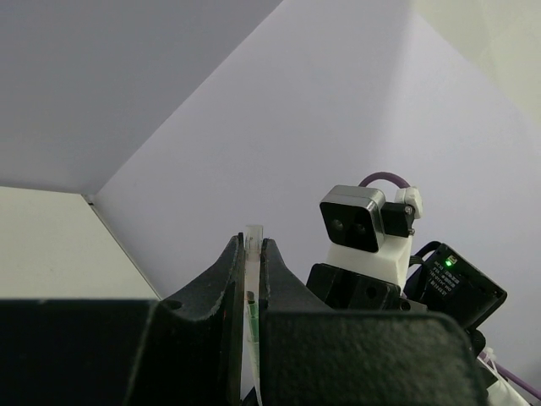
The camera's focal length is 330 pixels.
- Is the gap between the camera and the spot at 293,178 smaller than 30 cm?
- No
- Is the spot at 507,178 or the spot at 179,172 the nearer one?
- The spot at 507,178
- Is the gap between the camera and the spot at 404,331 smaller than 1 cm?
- No
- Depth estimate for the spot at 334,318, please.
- 3.4 cm
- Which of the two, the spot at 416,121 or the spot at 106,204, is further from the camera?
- The spot at 106,204
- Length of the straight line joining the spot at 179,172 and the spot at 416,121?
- 56.9 cm
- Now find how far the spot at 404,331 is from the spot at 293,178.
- 74.4 cm
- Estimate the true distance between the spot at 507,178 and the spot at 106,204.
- 94.7 cm
